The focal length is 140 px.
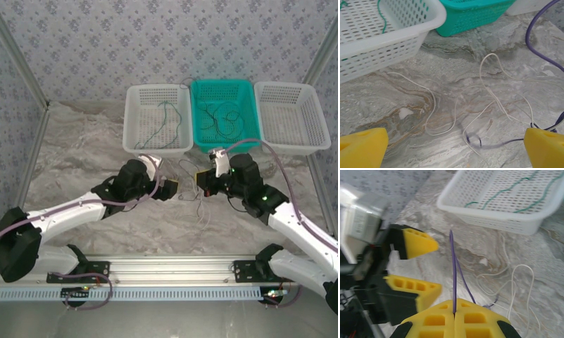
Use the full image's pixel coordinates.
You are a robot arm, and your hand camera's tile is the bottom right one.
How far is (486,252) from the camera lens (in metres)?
0.333

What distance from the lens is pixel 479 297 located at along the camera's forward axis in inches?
11.34

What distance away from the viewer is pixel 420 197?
2.118 feet

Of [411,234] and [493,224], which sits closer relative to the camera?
[411,234]

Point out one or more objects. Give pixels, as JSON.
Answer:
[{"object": "thin bluish-purple cable", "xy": [453, 261]}]

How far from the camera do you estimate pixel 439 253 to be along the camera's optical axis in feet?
1.332

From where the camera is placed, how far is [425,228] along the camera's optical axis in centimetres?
50.3

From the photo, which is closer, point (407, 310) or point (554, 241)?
point (407, 310)

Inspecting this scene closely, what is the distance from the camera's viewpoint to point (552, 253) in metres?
0.262

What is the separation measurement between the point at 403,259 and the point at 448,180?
48.8cm

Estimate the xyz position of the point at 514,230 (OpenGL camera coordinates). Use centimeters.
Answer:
(13.5, 5.2, -29.5)

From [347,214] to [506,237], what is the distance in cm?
30.4

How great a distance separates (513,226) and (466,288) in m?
0.167

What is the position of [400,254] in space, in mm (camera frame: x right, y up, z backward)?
(-93, -1, -245)

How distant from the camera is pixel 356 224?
0.442ft

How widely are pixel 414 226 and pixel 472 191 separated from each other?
0.267 meters

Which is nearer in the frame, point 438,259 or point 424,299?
point 424,299

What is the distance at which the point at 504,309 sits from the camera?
0.837 feet
